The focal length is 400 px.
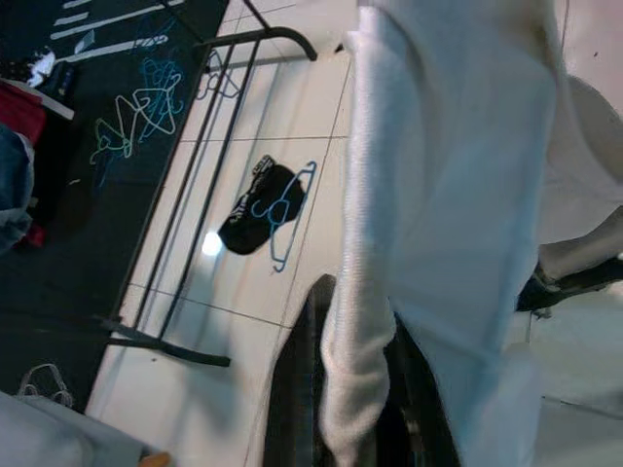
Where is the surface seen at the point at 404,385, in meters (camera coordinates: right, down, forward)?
(0.015, 0.026, 0.065)

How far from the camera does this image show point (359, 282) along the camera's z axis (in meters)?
0.065

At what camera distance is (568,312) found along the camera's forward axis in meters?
0.737

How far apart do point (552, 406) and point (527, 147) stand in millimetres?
729

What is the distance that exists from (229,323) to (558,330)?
0.756m

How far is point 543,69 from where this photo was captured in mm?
147

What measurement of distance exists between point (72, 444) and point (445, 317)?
38.10 inches

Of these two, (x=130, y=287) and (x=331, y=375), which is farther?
(x=130, y=287)

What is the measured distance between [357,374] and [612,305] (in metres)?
0.852

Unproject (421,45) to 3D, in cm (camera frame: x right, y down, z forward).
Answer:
(2.3, -3.9, 8.2)

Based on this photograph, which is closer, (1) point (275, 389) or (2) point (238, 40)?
(1) point (275, 389)

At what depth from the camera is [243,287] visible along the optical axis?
1058 millimetres

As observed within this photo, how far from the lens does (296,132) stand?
1172 millimetres

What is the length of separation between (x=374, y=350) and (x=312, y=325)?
1.3 centimetres

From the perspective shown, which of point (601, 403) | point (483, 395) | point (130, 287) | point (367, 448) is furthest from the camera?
point (130, 287)

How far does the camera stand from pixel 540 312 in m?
0.755

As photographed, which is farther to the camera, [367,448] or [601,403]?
[601,403]

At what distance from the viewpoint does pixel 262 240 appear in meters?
1.075

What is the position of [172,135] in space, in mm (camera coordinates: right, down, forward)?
(-492, -330, 1353)

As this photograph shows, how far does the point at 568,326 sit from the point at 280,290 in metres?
0.632

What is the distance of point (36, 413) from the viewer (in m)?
0.890

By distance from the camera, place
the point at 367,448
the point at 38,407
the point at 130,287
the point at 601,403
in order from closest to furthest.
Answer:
the point at 367,448 → the point at 601,403 → the point at 38,407 → the point at 130,287

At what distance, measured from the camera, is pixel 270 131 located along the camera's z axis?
3.989 feet
